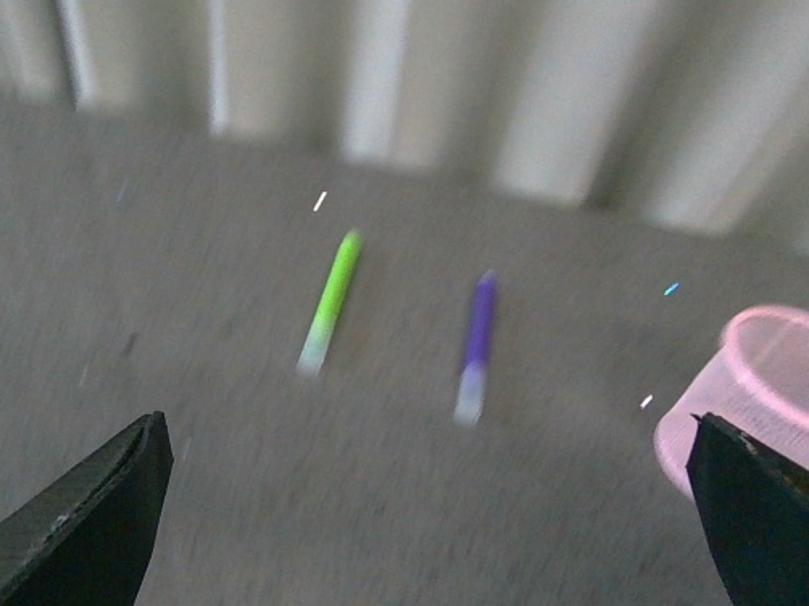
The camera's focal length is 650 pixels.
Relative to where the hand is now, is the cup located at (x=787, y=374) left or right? Right.
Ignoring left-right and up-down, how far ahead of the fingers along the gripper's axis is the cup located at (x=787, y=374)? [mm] 237 mm.
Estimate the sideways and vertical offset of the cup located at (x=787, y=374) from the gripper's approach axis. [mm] 249 mm to the right / 162 mm down.
